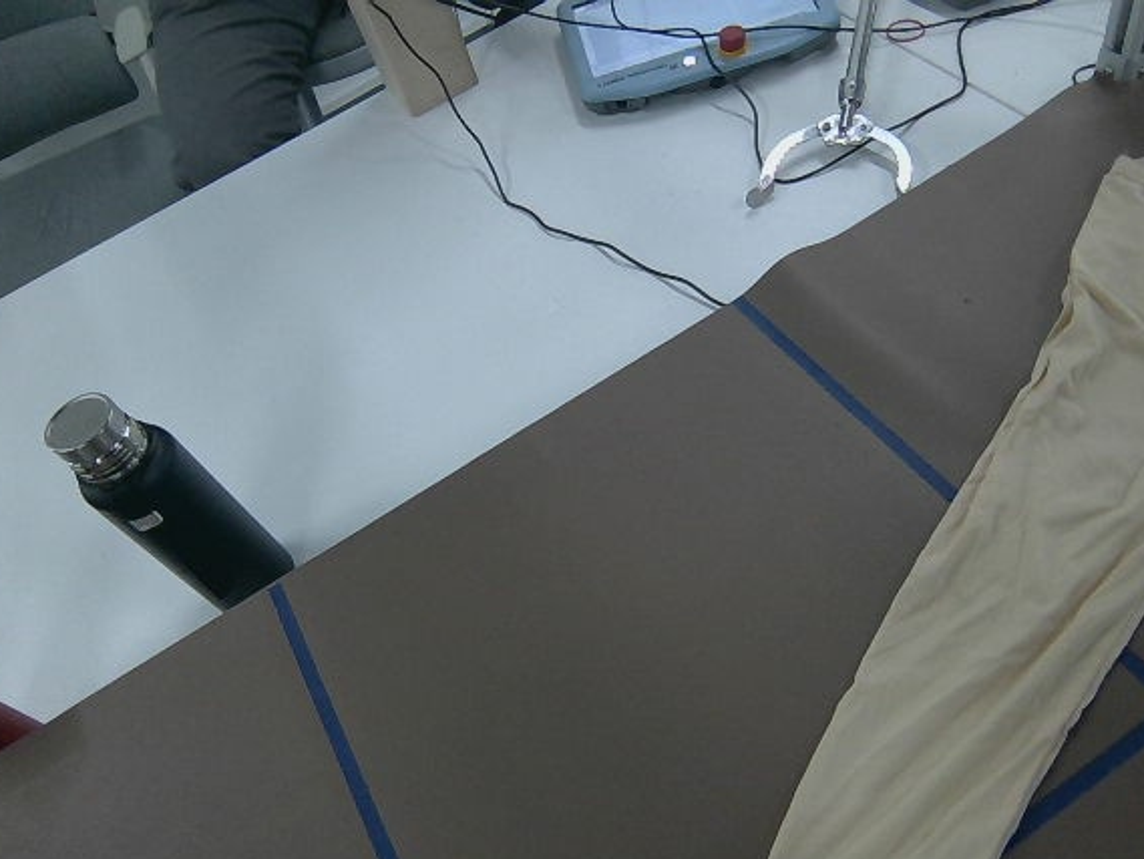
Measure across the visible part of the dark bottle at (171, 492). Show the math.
Physical size ≈ 6.6 cm
Edges: (129, 535), (199, 465)
Size in pixels = √((199 - 129)² + (535 - 465)²) = 99 px
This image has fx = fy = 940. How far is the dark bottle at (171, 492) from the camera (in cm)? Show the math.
Distance = focal length × physical size / size in pixels = 940 × 6.6 / 99 = 62.7 cm
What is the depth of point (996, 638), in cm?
52.9
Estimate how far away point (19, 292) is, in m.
1.113
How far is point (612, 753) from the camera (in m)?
0.543
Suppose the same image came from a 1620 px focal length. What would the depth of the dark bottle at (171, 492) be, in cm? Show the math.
Distance = focal length × physical size / size in pixels = 1620 × 6.6 / 99 = 108.0 cm
